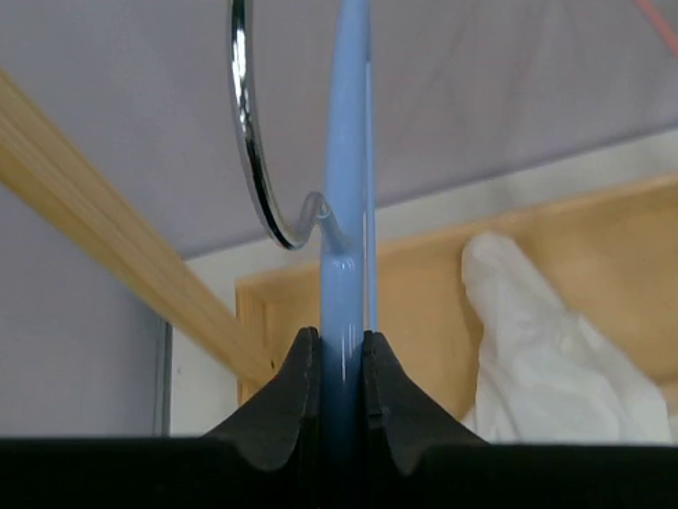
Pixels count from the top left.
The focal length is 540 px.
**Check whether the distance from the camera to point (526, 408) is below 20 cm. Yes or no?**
No

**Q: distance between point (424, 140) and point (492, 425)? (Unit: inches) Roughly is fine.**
13 in

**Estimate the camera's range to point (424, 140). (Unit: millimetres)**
626 mm

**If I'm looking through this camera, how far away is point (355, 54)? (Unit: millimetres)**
174 mm

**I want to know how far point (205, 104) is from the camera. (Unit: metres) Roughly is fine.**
0.54 m

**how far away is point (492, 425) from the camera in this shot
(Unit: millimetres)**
458 mm

